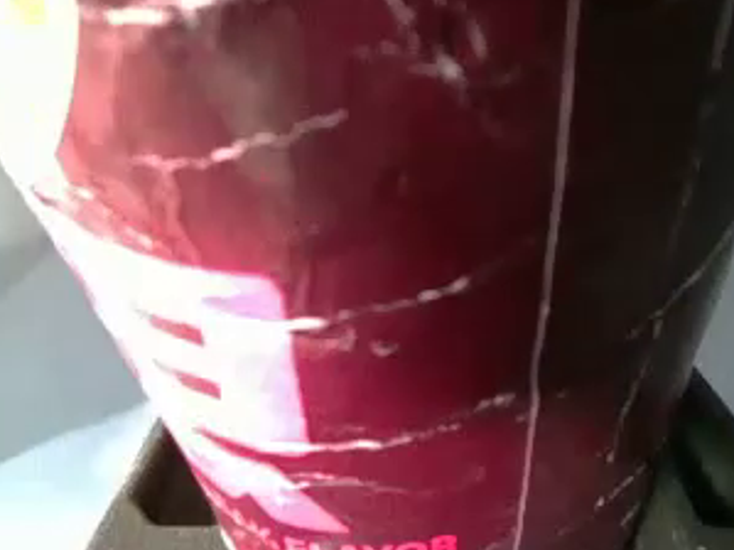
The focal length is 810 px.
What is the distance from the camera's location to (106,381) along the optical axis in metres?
0.254

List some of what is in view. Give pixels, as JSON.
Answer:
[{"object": "chips can", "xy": [428, 236]}]

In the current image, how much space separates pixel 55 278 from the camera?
0.273 metres

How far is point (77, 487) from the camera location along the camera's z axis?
235mm

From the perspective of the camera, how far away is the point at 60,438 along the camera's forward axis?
9.62 inches
